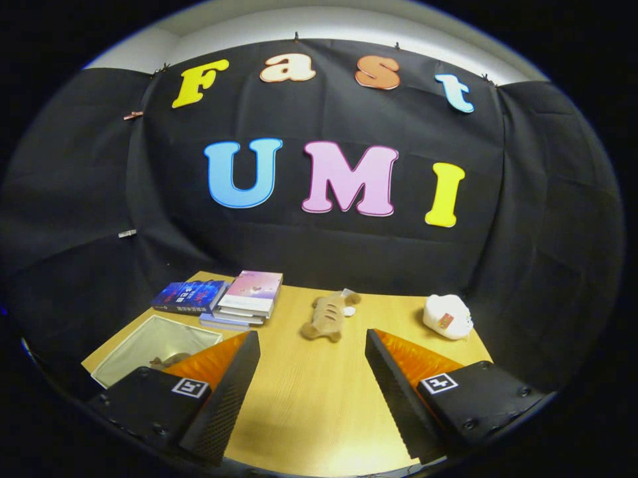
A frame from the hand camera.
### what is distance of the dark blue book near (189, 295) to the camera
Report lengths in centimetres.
roughly 63.0 centimetres

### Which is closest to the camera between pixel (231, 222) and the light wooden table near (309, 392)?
the light wooden table near (309, 392)

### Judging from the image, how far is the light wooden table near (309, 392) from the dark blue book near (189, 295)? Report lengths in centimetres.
roughly 52.3 centimetres

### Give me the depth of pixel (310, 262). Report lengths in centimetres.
roughly 91.2 centimetres

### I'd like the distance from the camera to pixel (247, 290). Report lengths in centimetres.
roughly 66.1 centimetres

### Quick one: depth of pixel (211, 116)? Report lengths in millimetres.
roughly 726 millimetres

